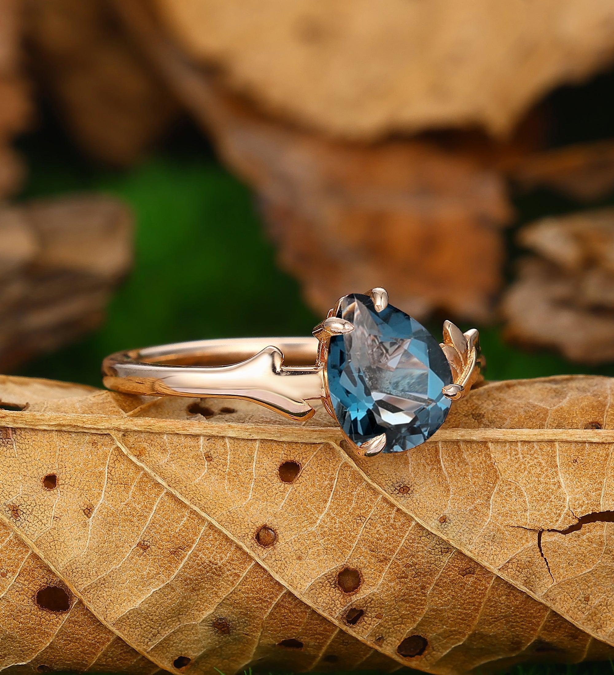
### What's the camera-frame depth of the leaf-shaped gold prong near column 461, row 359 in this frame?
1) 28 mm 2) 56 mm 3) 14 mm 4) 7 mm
2)

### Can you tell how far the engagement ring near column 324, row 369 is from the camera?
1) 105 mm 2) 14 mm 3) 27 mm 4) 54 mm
4)

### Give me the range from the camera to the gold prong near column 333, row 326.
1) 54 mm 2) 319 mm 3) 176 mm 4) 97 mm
1)

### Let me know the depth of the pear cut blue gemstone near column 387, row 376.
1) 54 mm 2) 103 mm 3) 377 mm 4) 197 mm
1)

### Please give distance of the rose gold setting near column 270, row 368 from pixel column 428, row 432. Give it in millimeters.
9 mm

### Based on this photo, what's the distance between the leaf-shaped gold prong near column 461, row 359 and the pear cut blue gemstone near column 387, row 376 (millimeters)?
5 mm

